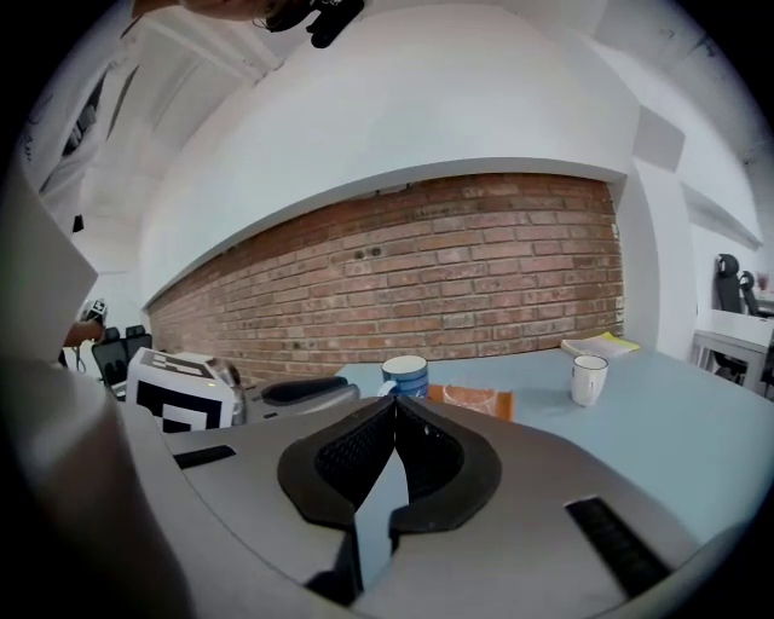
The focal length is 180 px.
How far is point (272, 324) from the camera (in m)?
0.826
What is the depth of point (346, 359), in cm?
75.0
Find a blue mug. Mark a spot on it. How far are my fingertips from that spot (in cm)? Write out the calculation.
Where the fingertips would meet: pixel (383, 396), depth ≈ 10.7 cm
Blue mug: pixel (404, 375), depth ≈ 26.6 cm
Ahead = object depth - fingertip depth = 26.6 - 10.7 = 15.9 cm
Right of the fingertips ≈ 2.1 cm
Down from the fingertips ≈ 4.5 cm
Straight-line distance = √(ahead² + right² + down²) = √(15.9² + 2.1² + 4.5²) = 16.7 cm
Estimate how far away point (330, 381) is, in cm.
19.6
